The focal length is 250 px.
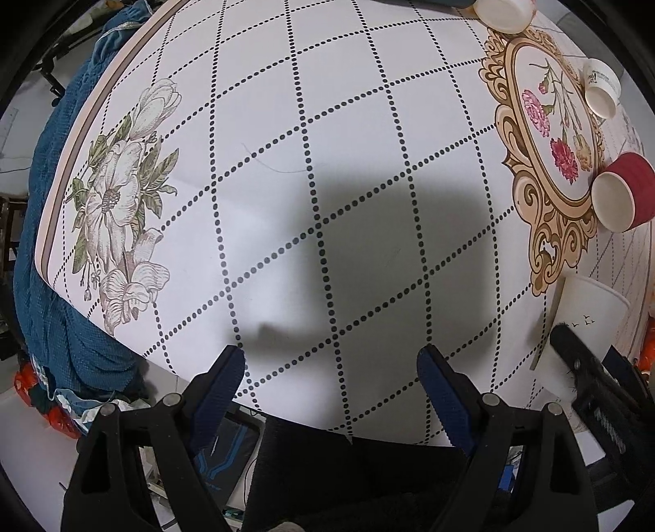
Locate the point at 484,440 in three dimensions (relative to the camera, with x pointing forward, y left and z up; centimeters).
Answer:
(4.8, -4.3, -4.5)

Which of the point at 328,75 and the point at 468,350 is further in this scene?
the point at 468,350

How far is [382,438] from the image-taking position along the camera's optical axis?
154mm

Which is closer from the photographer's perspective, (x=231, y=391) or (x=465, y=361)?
(x=231, y=391)

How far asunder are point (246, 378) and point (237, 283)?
61 mm

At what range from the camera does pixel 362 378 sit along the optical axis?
148 mm

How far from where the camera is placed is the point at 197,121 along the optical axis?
0.410ft

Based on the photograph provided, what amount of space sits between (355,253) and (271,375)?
0.294 ft

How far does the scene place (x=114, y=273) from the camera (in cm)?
13.3

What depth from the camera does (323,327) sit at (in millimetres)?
143

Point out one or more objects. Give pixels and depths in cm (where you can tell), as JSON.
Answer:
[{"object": "small white cup", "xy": [599, 85]}, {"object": "red ribbed cup", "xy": [626, 196]}, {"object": "tablecloth", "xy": [327, 143], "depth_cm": 13.1}]

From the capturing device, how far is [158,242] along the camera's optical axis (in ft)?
0.437

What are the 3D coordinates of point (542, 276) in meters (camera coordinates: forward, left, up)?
(0.147, -0.170, 0.001)

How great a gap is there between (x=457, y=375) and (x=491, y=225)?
0.109 m

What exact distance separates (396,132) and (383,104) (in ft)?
0.073

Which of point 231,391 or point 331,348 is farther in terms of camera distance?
point 331,348

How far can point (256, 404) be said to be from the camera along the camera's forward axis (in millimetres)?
147

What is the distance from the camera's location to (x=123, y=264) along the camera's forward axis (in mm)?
133
